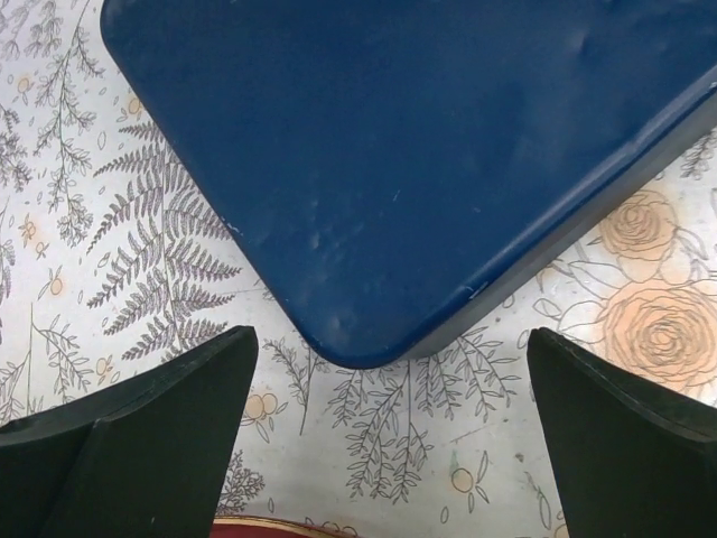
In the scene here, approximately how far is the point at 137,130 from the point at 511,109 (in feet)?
0.701

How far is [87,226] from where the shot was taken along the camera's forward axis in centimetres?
27.0

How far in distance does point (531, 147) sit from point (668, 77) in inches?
1.51

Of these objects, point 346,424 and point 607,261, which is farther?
point 346,424

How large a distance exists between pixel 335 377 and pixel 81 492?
13.4 centimetres

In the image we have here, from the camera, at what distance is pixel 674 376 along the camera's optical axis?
0.154m

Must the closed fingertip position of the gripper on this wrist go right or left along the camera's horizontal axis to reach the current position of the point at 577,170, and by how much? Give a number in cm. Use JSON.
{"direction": "right", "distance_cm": 4.7}

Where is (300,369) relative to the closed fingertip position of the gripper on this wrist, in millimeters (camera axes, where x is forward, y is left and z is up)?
(59, 35, -22)

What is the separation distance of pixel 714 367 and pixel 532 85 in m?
0.112

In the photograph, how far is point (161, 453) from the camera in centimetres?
9.3

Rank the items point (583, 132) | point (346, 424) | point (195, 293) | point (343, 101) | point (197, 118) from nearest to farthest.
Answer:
point (583, 132), point (343, 101), point (197, 118), point (346, 424), point (195, 293)

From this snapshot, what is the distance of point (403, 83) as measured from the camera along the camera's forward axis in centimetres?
14.5

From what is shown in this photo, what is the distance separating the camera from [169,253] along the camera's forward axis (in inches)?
9.67

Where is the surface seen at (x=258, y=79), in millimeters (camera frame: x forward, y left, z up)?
(165, 33, 64)

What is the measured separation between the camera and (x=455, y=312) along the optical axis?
133mm

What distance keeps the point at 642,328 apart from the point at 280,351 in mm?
144

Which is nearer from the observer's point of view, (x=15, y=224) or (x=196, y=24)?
(x=196, y=24)

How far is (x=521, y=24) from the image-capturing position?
0.134m

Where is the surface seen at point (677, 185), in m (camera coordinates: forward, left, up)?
(0.164, -0.115, 0.030)

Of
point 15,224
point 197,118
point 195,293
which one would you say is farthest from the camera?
point 15,224

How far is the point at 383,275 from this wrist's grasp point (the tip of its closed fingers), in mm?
21

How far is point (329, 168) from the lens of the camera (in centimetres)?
15.0

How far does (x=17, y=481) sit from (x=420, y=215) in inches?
4.12

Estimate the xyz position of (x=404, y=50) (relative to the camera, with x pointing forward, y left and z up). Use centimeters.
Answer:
(14.6, -1.4, 6.6)

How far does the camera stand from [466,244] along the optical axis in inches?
5.17

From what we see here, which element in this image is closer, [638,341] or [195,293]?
[638,341]

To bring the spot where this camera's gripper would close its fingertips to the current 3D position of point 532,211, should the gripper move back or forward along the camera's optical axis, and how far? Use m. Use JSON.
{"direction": "back", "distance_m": 0.022}
